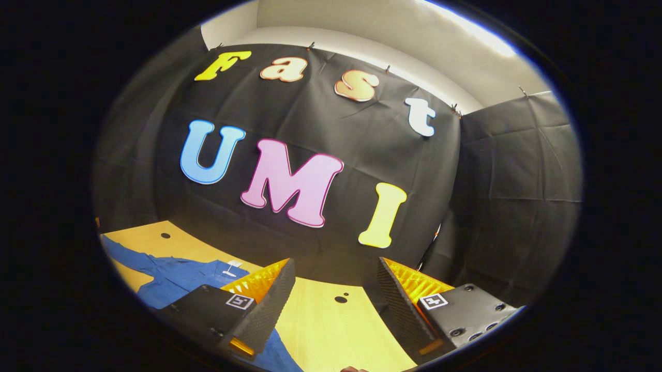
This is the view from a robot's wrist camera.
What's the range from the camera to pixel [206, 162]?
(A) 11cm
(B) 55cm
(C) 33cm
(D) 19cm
B
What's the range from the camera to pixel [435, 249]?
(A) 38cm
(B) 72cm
B
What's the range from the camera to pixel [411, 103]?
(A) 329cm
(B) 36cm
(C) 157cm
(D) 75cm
D
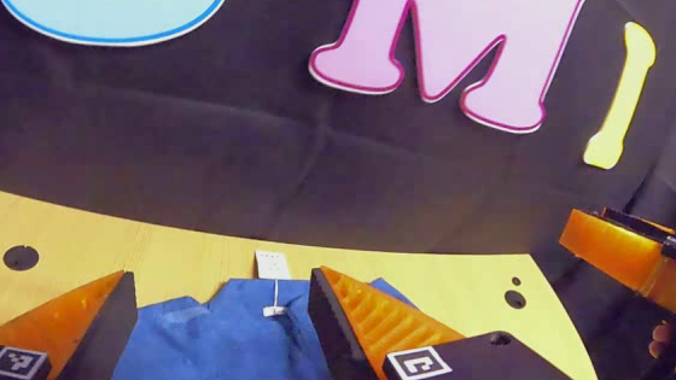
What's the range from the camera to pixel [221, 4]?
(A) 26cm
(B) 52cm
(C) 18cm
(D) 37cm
D
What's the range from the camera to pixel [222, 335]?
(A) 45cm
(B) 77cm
A
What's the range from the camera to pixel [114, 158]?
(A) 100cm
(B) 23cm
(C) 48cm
C
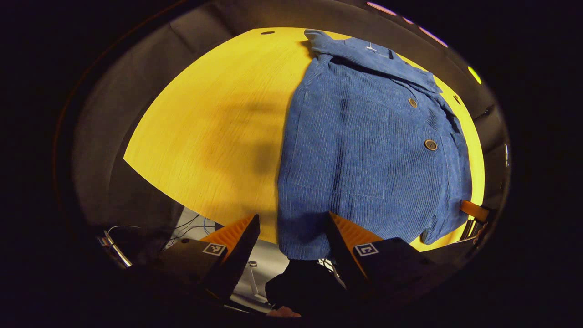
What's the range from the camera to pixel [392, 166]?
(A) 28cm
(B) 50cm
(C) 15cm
C
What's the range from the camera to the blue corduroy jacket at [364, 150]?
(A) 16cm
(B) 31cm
A
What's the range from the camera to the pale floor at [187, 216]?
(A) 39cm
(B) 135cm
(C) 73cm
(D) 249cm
C
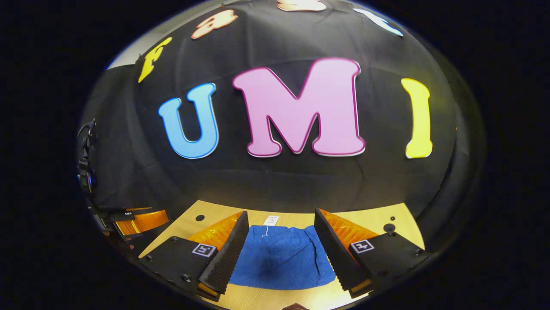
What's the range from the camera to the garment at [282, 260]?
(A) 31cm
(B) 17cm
A
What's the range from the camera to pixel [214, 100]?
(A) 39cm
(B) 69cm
A
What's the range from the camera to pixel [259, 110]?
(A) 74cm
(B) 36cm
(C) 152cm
B
